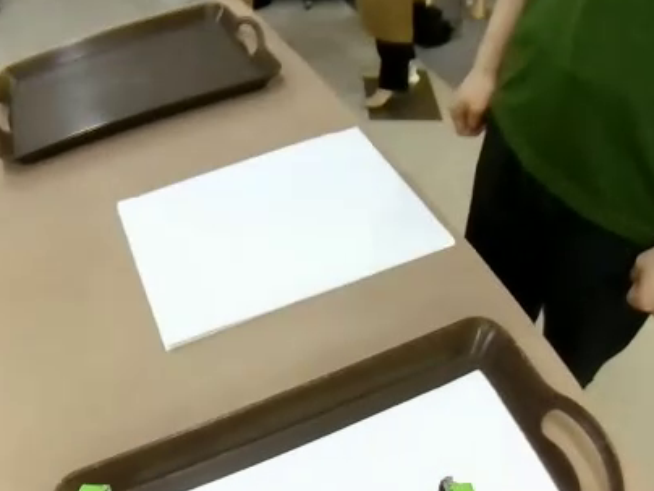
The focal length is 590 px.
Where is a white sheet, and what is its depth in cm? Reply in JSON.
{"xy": [233, 243], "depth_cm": 57.6}
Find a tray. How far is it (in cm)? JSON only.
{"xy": [130, 75], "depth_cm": 80.0}
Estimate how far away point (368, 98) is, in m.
2.152
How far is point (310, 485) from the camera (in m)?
0.419
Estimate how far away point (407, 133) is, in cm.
197.4
